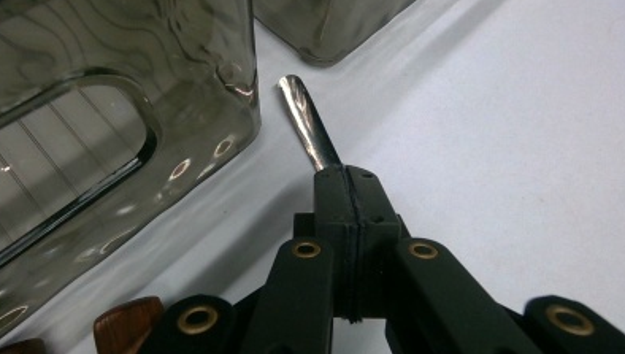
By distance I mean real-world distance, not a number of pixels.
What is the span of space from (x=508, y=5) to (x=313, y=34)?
10.7cm

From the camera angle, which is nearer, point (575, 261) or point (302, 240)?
point (302, 240)

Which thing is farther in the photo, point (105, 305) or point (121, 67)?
point (105, 305)

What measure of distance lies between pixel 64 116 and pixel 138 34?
8.2cm

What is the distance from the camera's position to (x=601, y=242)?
11.9 cm

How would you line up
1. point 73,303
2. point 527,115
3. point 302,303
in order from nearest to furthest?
1. point 302,303
2. point 73,303
3. point 527,115

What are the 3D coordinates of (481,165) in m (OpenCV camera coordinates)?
(0.063, -0.004, 0.127)

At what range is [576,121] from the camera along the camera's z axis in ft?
0.457

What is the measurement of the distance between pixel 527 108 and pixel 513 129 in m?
0.013

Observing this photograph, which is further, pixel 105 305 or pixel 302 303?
pixel 105 305

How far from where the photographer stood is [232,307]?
0.058m

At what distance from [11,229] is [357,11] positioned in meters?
0.130

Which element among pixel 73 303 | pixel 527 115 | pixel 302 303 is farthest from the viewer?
pixel 527 115

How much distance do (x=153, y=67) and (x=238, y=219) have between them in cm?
5.9

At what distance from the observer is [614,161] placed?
0.133m

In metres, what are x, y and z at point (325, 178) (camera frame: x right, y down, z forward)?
(0.004, 0.000, 0.093)

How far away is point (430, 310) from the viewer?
0.183ft

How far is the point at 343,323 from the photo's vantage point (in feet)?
0.318

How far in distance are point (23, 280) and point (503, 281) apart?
0.436ft

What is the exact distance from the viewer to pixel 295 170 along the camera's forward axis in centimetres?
12.0

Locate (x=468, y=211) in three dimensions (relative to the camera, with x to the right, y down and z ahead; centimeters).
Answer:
(5.4, 1.2, 12.0)

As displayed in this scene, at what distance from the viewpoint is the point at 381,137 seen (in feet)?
0.421

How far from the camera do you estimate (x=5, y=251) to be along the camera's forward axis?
70 millimetres
